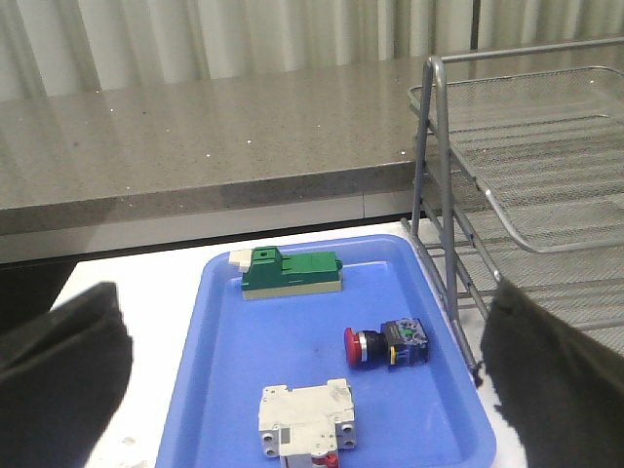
- Along the viewing direction, how far away is the point at x=74, y=426? Tell me briefly.
- The point at x=74, y=426 sits about 7.9 centimetres away.
- Along the viewing direction, how far away is the point at x=83, y=64? Tell me briefly.
- The point at x=83, y=64 sits about 116.4 centimetres away.
- Along the viewing direction, how far away is the point at x=72, y=46? Tell me briefly.
- The point at x=72, y=46 sits about 114.1 centimetres away.
- Along the viewing direction, how far away is the point at x=494, y=122? Tell me briefly.
- The point at x=494, y=122 sits about 58.6 centimetres away.
- Along the viewing direction, how far away is the point at x=443, y=323? Tell me briefly.
- The point at x=443, y=323 sits about 47.1 centimetres away.
